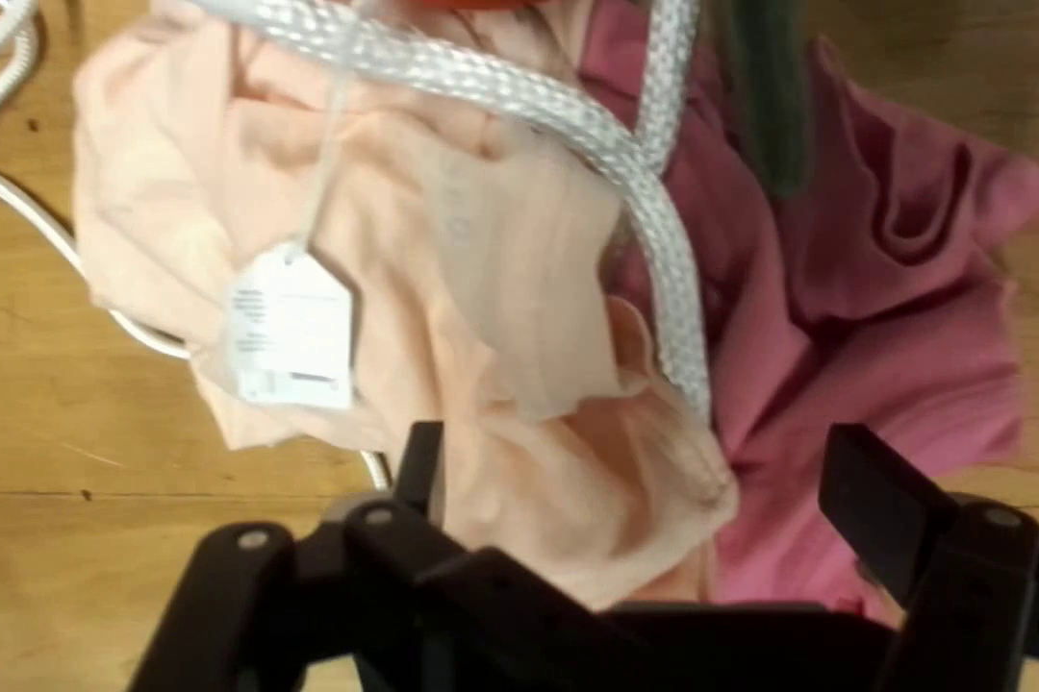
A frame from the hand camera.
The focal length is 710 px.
How wide is the white tag from the gripper's point of view?
(1) 2.5 cm
(2) 3.7 cm
-> 2
How far is the white tag from me, looking through this camera?
(1) 11.1 cm
(2) 19.7 cm
-> 2
